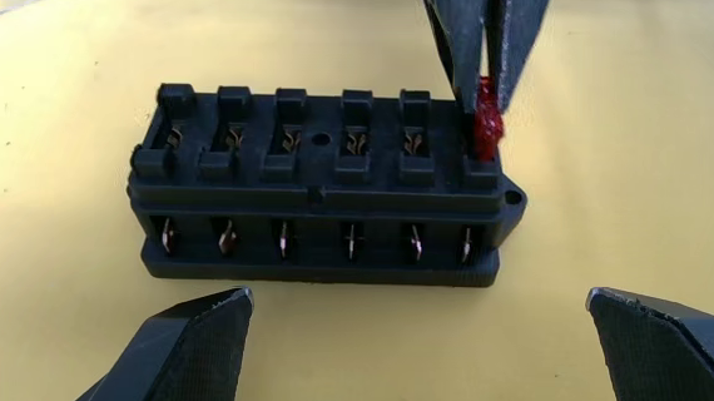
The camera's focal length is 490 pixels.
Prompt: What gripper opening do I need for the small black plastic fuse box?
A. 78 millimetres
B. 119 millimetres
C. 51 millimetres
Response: C

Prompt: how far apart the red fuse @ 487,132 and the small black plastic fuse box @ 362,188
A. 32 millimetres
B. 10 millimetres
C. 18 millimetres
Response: A

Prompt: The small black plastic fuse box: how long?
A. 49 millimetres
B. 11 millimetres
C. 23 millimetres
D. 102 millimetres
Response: D

